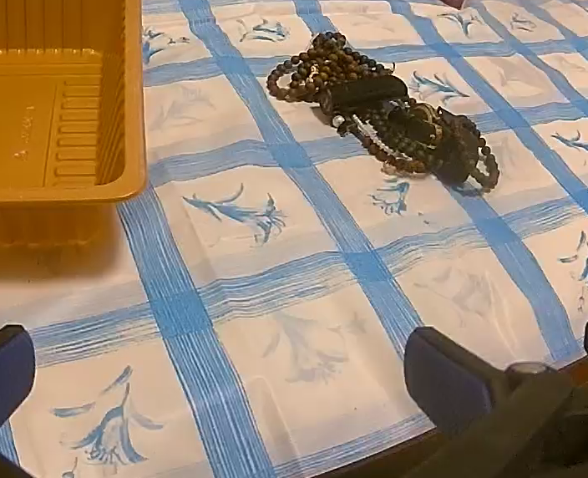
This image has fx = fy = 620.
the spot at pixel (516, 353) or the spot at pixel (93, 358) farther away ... spot at pixel (516, 353)
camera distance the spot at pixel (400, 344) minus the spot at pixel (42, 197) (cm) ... 5.6
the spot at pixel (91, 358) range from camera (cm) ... 29.9
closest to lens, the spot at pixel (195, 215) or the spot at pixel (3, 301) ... spot at pixel (3, 301)
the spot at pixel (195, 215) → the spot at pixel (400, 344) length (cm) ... 14.6
